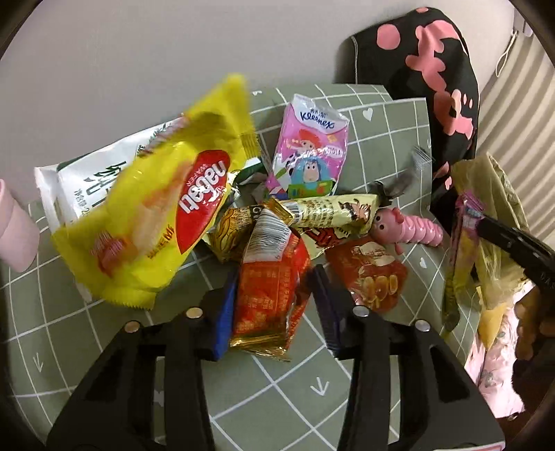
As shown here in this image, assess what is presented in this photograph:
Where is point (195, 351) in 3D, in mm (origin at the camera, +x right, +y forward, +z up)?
(-26, 58, -43)

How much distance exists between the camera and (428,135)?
8.27 inches

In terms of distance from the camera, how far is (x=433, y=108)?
8.77 inches

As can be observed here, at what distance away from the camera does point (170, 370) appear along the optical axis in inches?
1.85

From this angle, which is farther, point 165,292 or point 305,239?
point 305,239

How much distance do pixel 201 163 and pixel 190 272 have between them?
3.00 inches

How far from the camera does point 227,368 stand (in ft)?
0.36

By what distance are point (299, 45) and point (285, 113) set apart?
0.09 meters

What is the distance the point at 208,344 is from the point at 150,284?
5.6 centimetres

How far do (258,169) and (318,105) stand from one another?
0.288 feet

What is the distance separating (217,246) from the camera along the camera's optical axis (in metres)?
0.13

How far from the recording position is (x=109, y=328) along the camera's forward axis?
0.316 feet

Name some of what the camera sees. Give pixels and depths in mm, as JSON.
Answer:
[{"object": "red-and-gold wrapper", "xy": [269, 295], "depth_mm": 99}]

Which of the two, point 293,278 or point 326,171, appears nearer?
point 293,278

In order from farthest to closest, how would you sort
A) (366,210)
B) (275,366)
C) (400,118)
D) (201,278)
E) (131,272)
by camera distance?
(400,118), (366,210), (201,278), (275,366), (131,272)

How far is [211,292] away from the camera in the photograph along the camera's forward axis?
9.1 cm

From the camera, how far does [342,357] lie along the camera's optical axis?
0.215 feet

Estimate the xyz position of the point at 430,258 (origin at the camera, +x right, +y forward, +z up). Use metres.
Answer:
(0.206, 0.222, -0.047)
